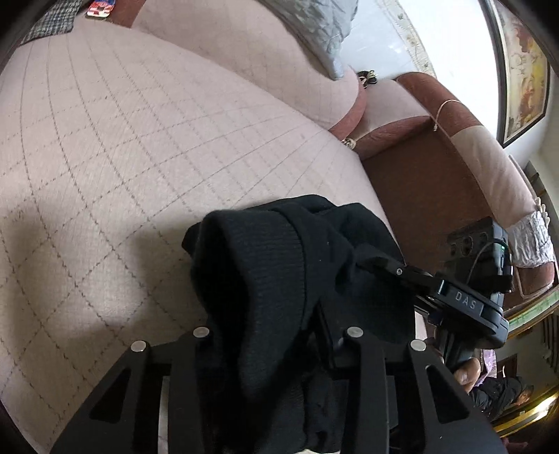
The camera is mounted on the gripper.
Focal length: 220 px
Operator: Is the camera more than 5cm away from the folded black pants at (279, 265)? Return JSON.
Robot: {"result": true}
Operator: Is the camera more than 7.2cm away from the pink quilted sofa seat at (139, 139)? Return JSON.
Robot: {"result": true}
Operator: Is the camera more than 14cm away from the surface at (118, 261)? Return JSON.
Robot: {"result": false}
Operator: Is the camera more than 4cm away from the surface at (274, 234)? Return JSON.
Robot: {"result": true}
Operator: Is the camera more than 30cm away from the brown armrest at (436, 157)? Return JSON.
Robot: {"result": true}
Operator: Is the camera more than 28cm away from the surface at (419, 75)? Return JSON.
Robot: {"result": true}
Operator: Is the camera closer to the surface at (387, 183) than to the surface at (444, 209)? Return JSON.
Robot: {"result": false}
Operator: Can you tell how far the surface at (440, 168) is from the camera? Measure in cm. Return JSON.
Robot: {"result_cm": 55.5}
